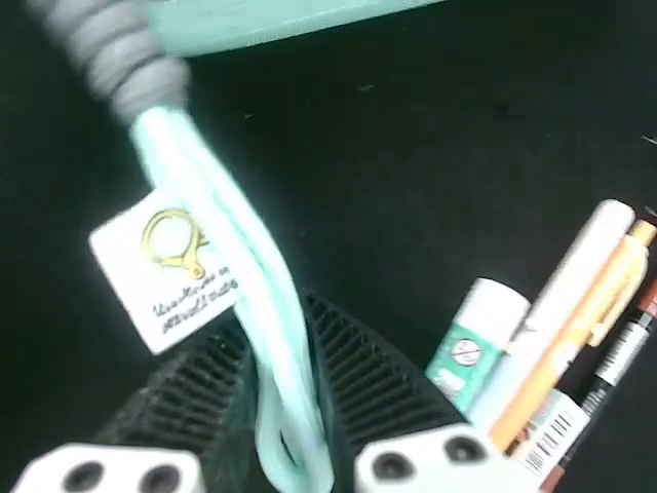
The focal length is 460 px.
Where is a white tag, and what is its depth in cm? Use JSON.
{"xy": [169, 277], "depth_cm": 11.0}
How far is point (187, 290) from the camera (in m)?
0.110
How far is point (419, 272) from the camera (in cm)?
18.3
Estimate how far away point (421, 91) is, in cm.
17.9
